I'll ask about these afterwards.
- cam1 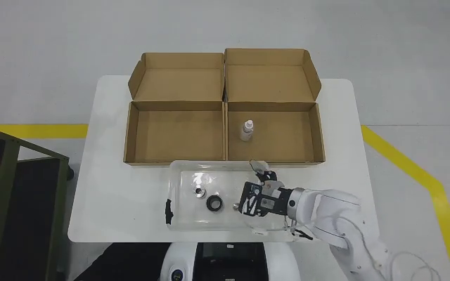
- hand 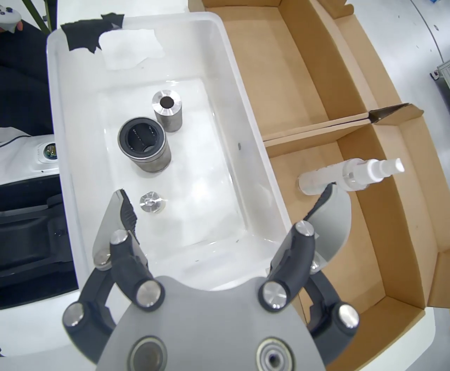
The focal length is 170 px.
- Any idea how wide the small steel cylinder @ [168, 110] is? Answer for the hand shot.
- About 0.034m.
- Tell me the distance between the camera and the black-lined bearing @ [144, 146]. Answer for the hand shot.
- About 0.244m.
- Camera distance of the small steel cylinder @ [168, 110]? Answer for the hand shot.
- About 0.214m.
